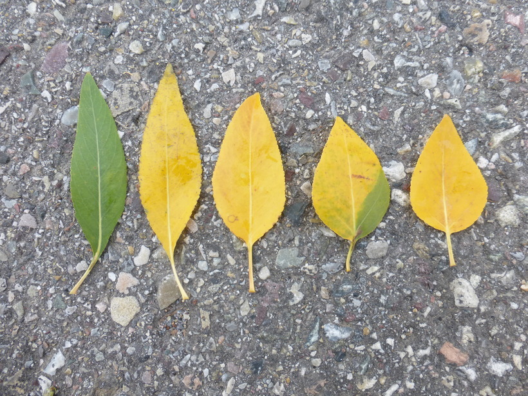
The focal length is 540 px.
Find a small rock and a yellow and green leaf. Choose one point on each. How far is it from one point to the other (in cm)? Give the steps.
Small rock: at (167, 292), depth ≈ 20.6 cm
Yellow and green leaf: at (349, 187), depth ≈ 20.3 cm
Gap across the image ≈ 8.0 cm
Depth gap = 20.6 − 20.3 = 0.3 cm
Straight-line distance = √(gap across the image² + depth gap²) = √(8.0² + 0.3²) = 8.0 cm
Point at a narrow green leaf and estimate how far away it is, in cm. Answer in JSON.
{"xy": [97, 171], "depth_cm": 20.9}
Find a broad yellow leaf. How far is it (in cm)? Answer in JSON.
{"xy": [168, 168], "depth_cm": 20.9}
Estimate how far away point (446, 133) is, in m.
0.203
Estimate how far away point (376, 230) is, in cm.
20.6
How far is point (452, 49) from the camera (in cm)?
21.3
